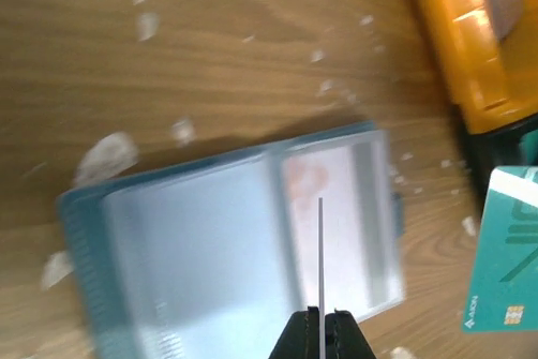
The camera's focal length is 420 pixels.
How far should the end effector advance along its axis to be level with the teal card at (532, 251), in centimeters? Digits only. 8.7
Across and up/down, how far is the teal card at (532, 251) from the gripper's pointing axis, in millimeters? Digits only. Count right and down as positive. [+95, +36]
